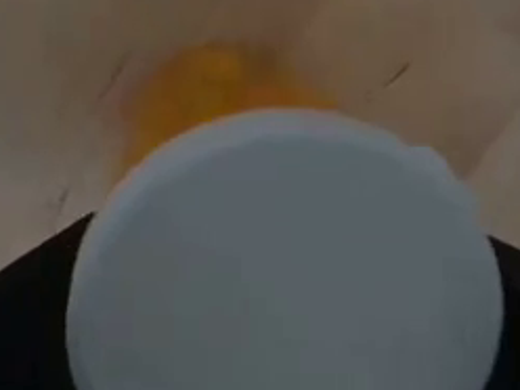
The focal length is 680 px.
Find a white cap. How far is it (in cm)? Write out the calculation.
Pixel: (282, 300)
Endpoints: (88, 227), (491, 365)
Size in pixels = √((491 - 88)² + (365 - 227)²) = 426 px
True size ≈ 4.6 cm
Distance from the camera = focal length · true size / size in pixels = 680 · 4.6 / 426 = 7.3 cm
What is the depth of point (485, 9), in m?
0.131
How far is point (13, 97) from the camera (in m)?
0.129
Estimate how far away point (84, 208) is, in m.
0.137
